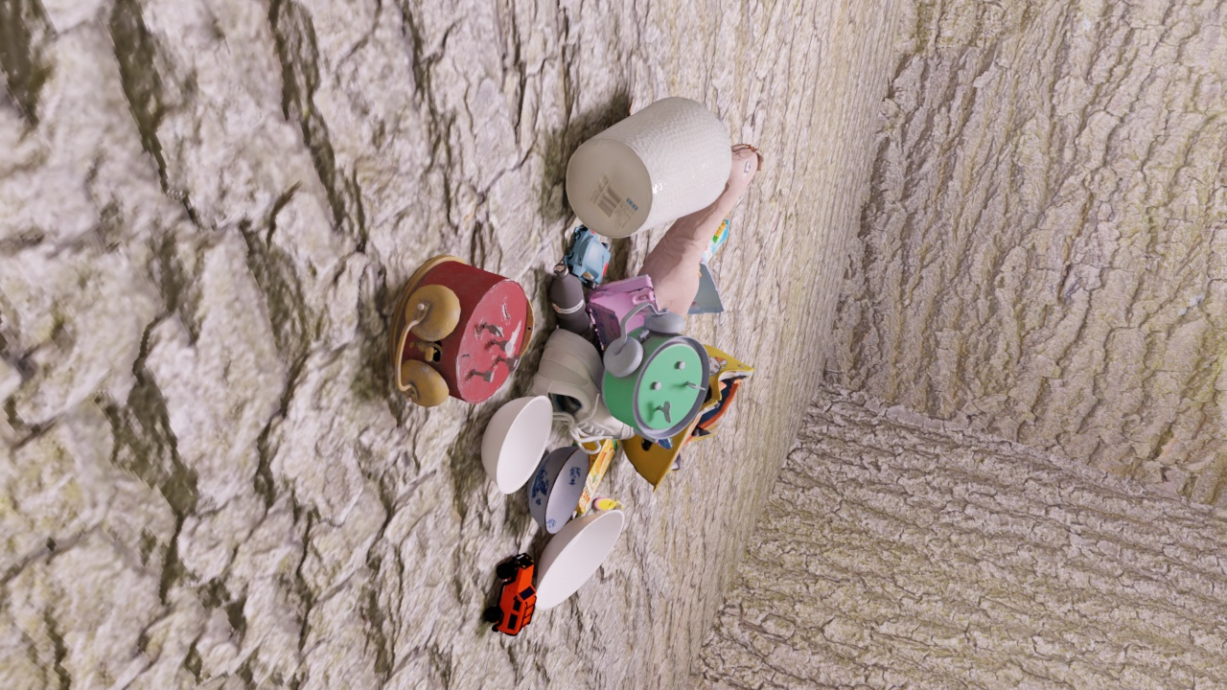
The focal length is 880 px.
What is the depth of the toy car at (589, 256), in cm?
101.7
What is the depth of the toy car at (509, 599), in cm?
109.3
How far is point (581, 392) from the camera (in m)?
1.01
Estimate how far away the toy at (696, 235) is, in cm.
112.3
